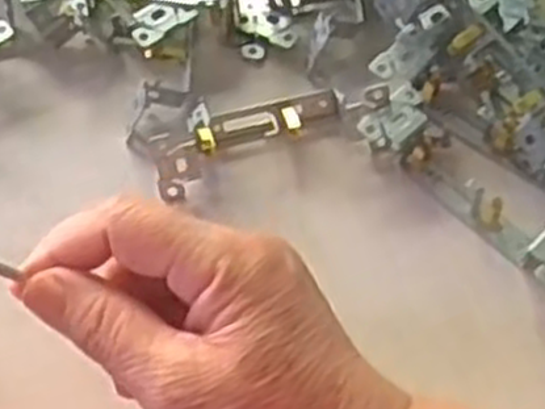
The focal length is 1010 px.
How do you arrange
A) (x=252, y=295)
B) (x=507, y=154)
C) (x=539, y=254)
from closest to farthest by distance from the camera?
(x=252, y=295) < (x=539, y=254) < (x=507, y=154)

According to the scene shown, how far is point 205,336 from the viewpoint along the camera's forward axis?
33.4cm

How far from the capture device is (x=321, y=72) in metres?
0.473

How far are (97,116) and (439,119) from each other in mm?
156

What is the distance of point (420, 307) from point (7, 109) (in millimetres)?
208

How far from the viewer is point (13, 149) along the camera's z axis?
45.4 cm

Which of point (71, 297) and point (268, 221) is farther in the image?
point (268, 221)

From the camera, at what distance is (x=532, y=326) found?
0.411m

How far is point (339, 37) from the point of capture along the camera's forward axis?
18.98 inches

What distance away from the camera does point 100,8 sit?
1.577ft

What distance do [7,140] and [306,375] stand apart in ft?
0.675

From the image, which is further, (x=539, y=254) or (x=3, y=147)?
(x=3, y=147)

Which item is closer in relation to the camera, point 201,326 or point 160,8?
point 201,326

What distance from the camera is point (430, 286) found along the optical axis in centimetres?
42.5

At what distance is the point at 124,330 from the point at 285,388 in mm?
57

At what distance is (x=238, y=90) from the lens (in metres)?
0.467

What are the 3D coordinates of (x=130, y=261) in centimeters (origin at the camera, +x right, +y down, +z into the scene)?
(-4.8, 1.9, 34.0)

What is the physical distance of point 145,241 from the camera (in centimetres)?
33.6

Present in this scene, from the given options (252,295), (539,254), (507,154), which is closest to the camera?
(252,295)

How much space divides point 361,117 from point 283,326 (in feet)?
0.459

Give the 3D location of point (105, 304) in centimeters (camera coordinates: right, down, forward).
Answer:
(-5.6, 3.3, 33.8)

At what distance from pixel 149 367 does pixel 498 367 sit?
152 mm

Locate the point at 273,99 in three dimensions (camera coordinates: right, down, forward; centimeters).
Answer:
(0.1, -4.8, 46.1)
